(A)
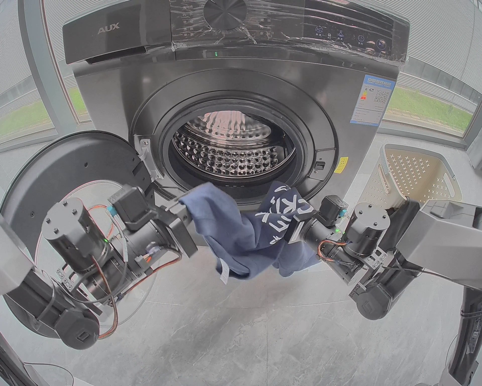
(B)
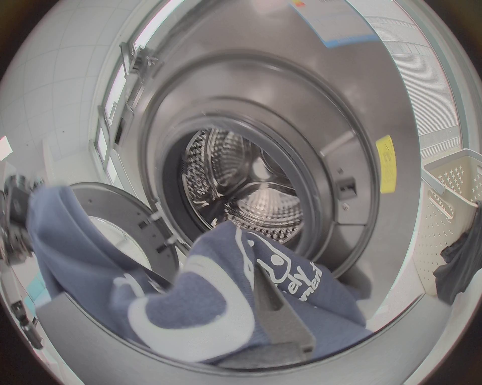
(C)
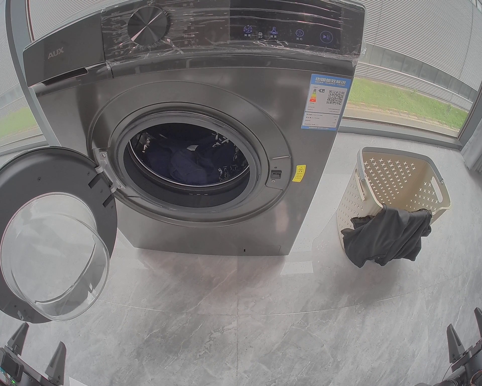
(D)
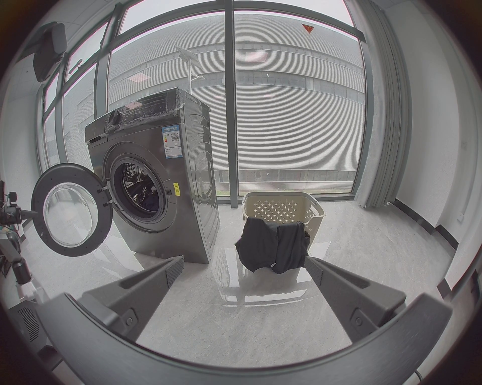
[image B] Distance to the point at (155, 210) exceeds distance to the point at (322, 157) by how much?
20.1 cm
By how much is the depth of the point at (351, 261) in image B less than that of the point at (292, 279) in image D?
43.6 cm
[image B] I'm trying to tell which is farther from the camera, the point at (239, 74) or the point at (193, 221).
the point at (193, 221)
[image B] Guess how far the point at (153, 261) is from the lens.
27.3 cm
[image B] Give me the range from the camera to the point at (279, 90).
10.3 cm
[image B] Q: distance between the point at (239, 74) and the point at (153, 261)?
41.4 cm
